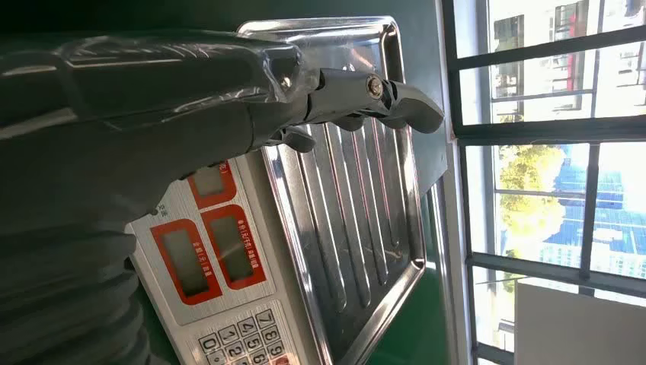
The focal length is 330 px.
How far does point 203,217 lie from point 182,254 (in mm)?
29

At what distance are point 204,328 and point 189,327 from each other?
0.43 inches

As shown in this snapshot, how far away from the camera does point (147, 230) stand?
8.40 inches

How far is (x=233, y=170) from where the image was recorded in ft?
0.744

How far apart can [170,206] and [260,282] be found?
0.086 meters

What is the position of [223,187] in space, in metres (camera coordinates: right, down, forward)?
(-0.068, 0.001, 0.226)

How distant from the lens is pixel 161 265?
22.1cm

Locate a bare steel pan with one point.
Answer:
(357, 220)

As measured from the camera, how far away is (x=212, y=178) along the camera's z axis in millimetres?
223

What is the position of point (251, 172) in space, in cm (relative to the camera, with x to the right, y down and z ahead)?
(-5.0, -0.9, 23.1)

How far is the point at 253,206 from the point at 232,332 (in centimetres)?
9.9

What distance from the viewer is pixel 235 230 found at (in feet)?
0.770

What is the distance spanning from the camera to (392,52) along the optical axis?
0.362 m

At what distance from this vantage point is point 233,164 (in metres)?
0.226

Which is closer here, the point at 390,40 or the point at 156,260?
the point at 156,260

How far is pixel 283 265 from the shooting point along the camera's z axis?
0.254m
